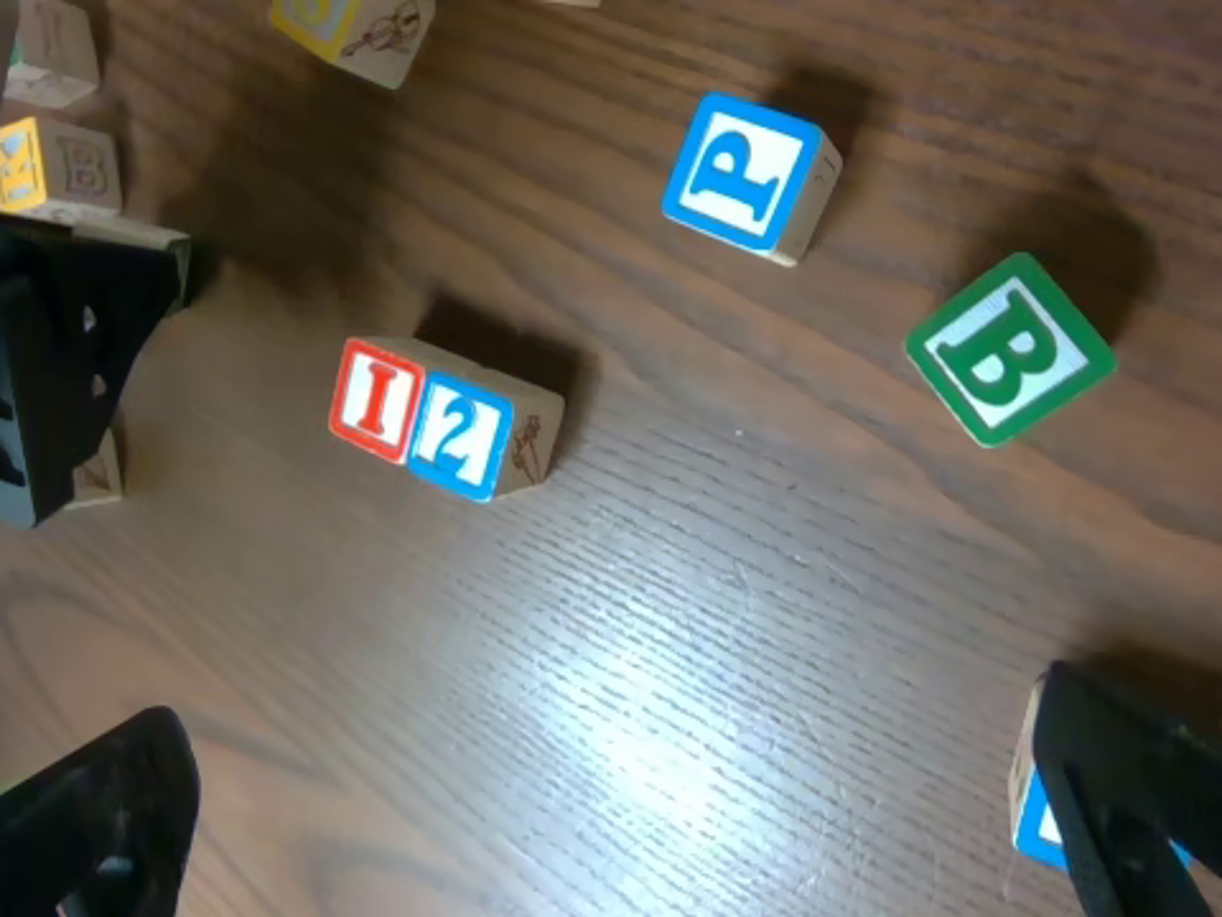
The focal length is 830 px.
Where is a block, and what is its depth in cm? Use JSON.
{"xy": [1009, 352], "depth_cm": 16.7}
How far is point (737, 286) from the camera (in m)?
0.22
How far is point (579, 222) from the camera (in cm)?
23.7
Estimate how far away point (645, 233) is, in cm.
22.9
